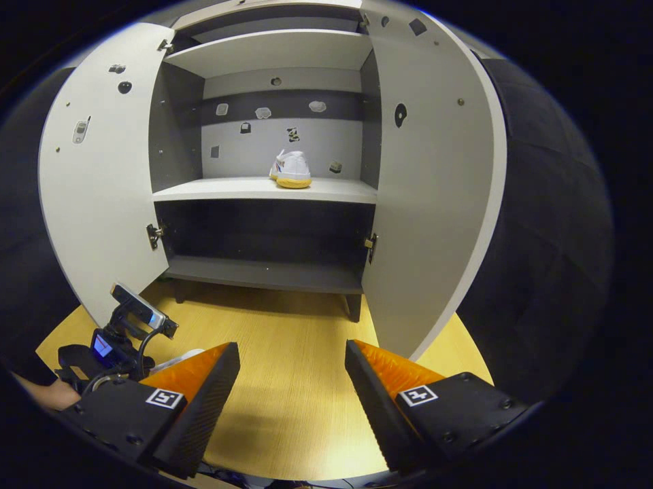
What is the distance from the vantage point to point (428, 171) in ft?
0.63

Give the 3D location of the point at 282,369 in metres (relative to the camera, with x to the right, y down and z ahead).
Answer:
(-0.075, 0.278, 0.352)

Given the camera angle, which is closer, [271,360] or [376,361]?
[376,361]

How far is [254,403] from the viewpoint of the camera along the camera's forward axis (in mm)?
264

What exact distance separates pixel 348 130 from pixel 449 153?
1.613 ft

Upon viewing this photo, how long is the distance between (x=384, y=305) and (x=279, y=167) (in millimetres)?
336

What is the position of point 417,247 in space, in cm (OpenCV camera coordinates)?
(10.1, 0.3, 22.3)

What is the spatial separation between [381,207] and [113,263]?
48.9 cm

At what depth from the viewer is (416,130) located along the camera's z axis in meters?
0.20

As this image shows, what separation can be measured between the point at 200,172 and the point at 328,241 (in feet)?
1.56

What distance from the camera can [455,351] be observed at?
1.362 ft

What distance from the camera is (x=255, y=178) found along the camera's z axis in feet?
1.79

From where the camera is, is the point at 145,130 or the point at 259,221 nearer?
the point at 145,130

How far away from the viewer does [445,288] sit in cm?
16.2

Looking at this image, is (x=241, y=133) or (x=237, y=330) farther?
(x=241, y=133)

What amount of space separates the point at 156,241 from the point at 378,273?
1.525ft

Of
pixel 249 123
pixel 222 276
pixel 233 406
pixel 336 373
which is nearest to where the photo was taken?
pixel 233 406

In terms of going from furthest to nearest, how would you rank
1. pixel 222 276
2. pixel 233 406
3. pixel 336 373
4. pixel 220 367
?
pixel 222 276 > pixel 336 373 > pixel 233 406 > pixel 220 367

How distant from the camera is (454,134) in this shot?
135mm

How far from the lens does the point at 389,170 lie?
0.30 m

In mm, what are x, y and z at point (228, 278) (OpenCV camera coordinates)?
(-206, 82, 424)

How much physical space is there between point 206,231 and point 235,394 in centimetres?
56.4

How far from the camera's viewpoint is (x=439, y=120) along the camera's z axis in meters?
0.15
